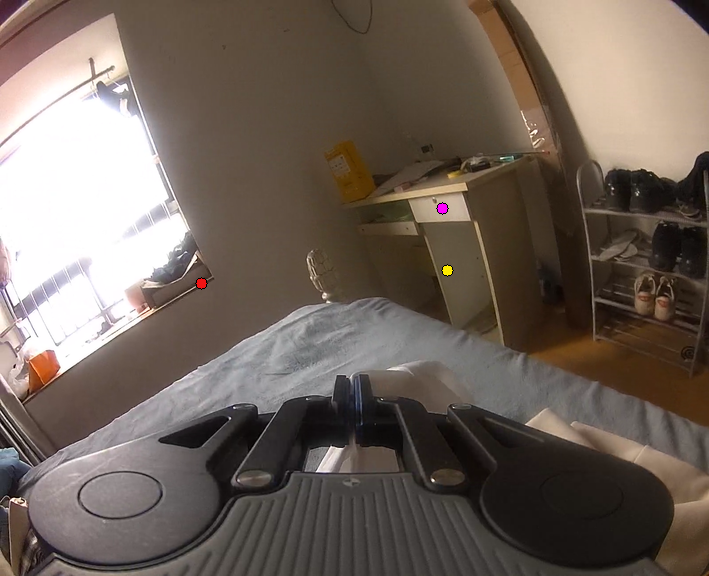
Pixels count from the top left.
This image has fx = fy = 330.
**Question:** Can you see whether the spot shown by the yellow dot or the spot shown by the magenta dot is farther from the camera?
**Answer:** spot shown by the yellow dot

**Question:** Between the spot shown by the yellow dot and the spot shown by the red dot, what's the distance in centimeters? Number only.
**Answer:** 110

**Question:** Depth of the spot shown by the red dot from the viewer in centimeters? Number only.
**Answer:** 143

